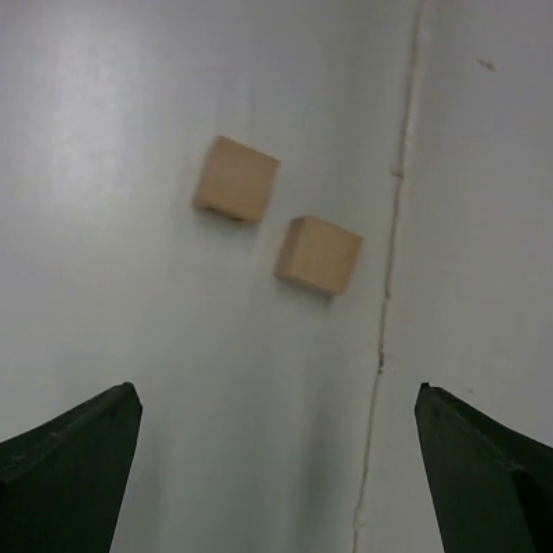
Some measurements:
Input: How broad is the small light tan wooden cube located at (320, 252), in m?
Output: Approximately 0.034 metres
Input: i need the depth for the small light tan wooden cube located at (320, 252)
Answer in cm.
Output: Approximately 25.1 centimetres
